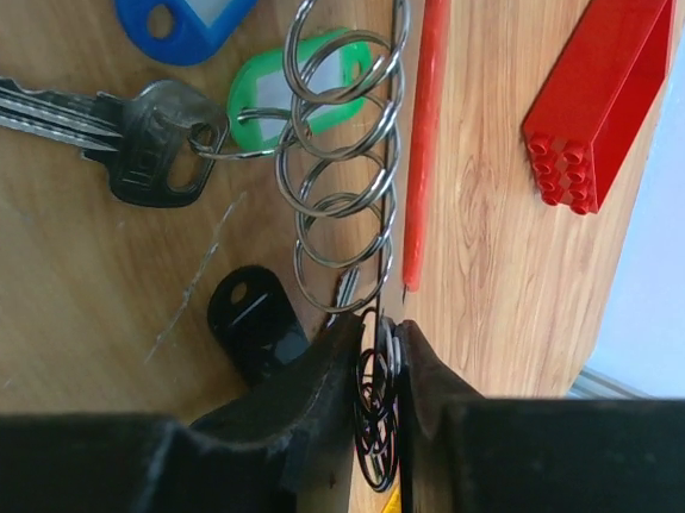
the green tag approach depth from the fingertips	19 mm
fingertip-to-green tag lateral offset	24 mm left
